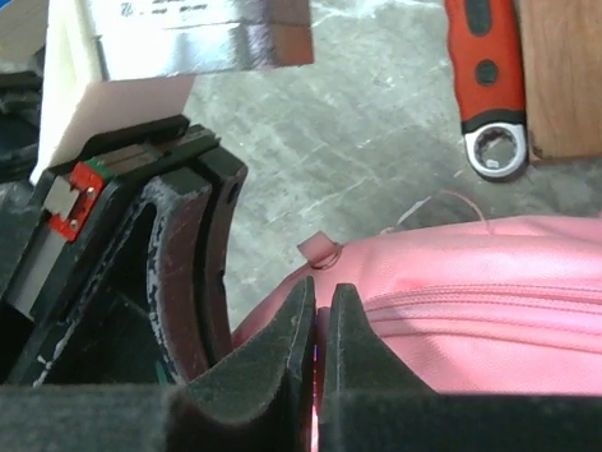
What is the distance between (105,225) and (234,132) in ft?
0.748

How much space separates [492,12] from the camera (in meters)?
0.282

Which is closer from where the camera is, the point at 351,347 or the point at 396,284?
the point at 351,347

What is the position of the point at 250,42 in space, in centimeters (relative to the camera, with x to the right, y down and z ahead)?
(-1.0, -3.8, 11.7)

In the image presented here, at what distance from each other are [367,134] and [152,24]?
215mm

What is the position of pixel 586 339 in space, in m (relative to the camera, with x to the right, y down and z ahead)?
(0.075, 0.030, 0.139)

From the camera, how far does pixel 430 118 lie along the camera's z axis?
1.009 feet

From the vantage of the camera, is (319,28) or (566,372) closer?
(566,372)

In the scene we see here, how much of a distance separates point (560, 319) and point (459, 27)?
19.8 cm

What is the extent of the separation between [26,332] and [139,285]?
0.119 feet

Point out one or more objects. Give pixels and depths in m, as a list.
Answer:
- red-handled wrench [485, 47]: 0.282 m

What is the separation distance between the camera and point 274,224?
34.5 cm

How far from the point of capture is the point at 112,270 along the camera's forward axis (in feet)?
0.497

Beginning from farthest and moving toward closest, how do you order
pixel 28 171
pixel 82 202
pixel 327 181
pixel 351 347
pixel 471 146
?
pixel 327 181, pixel 471 146, pixel 28 171, pixel 82 202, pixel 351 347

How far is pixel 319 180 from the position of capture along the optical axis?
0.334 m

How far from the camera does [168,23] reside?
11.9cm

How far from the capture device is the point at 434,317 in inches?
5.84

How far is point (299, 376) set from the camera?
8.6cm
